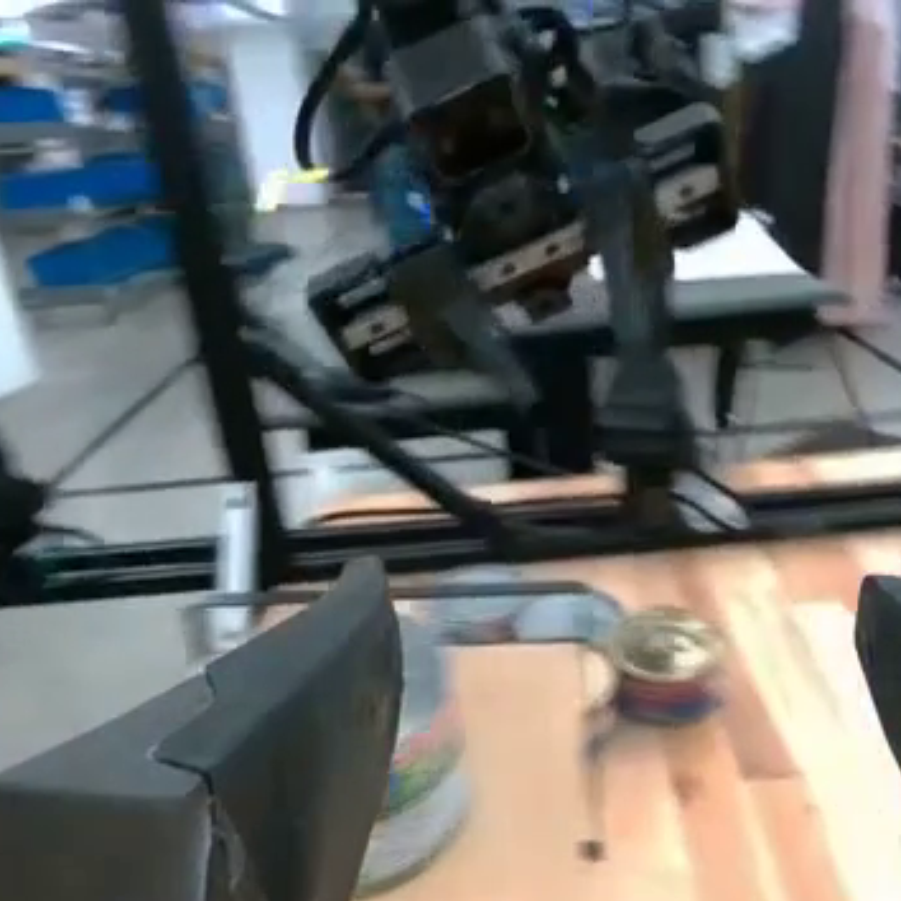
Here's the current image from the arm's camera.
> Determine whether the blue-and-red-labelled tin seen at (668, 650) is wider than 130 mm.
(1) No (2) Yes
1
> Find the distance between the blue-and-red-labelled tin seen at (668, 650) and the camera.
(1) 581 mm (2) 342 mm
1
